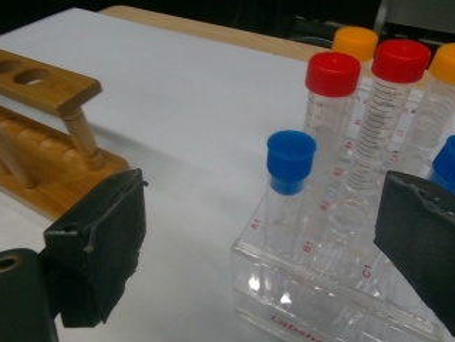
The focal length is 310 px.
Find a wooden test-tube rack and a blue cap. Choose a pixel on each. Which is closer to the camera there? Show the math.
Wooden test-tube rack: pixel (44, 164), depth ~ 24.7 cm
Blue cap: pixel (292, 146), depth ~ 10.4 cm
Compare the depths: 10.4 < 24.7
Closer to the camera: blue cap
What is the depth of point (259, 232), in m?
0.135
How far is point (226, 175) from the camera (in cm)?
25.5
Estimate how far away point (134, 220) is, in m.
0.083
